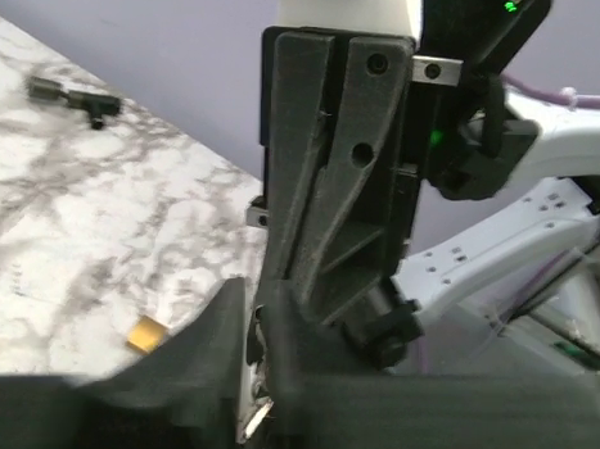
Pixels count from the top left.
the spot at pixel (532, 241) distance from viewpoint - 48.5cm
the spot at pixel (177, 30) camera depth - 74.3cm
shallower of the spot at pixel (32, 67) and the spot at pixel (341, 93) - The spot at pixel (341, 93)
